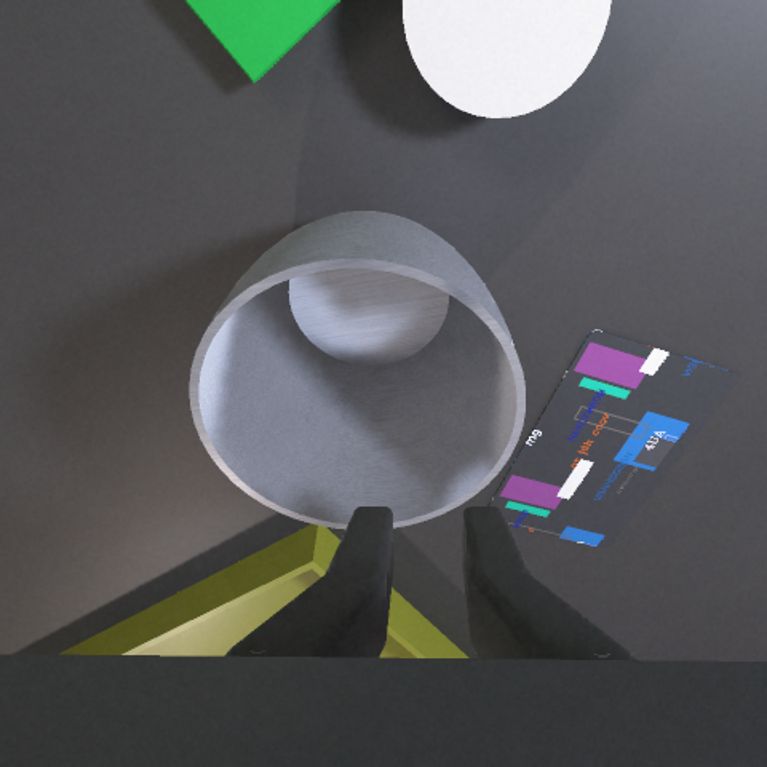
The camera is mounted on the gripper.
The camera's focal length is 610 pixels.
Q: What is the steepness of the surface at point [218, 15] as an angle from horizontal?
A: Approx. 0°.
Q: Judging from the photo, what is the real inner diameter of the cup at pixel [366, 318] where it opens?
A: Approx. 6.6 centimeters.
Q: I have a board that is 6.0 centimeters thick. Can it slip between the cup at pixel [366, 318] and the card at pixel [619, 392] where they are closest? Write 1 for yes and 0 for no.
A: 0
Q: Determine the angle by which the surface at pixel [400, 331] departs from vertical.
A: Approx. 90°.
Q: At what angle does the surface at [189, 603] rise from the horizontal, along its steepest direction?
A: Approx. 90°.
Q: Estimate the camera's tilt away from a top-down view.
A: Approx. 34°.
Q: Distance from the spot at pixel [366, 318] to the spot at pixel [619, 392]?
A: Approx. 8.5 centimeters.
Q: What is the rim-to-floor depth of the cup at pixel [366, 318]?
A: Approx. 5.5 centimeters.
